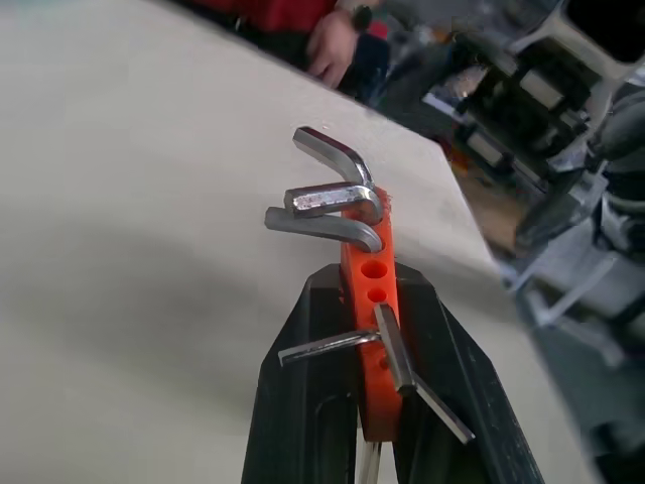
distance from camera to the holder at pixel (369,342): 64 millimeters
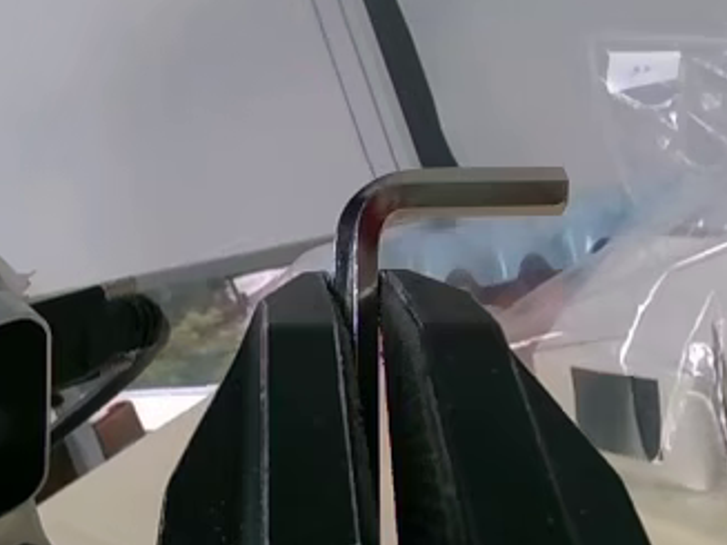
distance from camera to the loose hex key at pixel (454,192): 101 millimeters
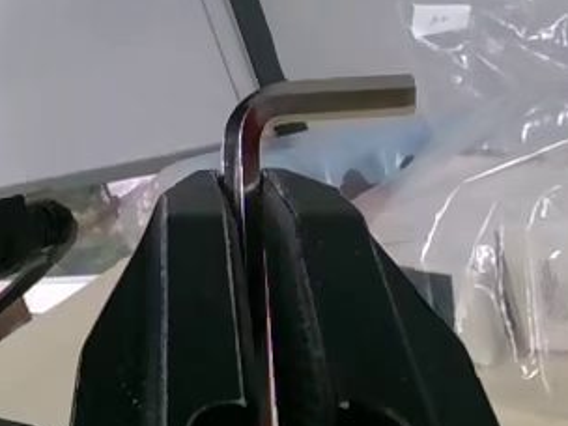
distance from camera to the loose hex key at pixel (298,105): 99 millimeters
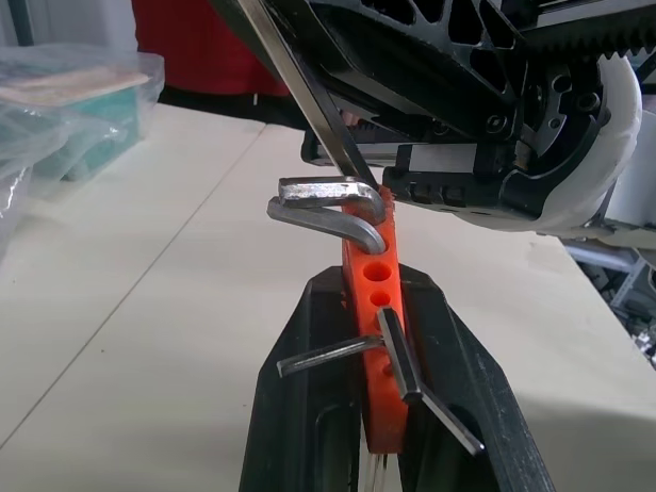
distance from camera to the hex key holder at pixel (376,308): 67 millimeters
